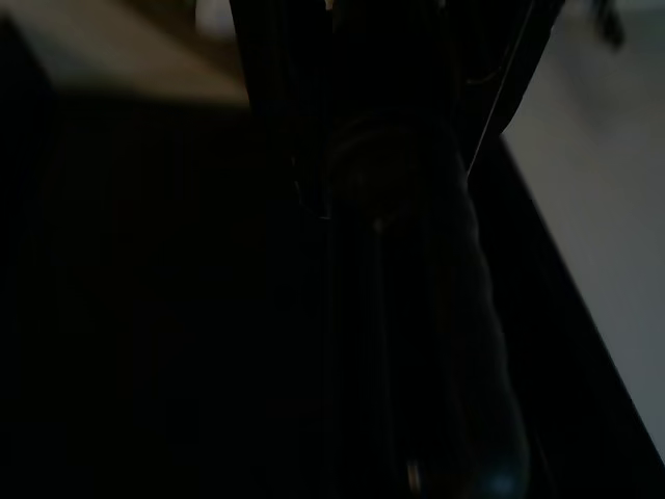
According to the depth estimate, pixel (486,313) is 56 mm from the camera.
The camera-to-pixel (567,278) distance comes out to 415 mm.
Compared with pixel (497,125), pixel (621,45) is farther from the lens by 533 mm.
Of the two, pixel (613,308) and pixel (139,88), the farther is pixel (139,88).
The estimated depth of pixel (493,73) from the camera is 61 mm.
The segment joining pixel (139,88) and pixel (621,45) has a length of 783 mm.
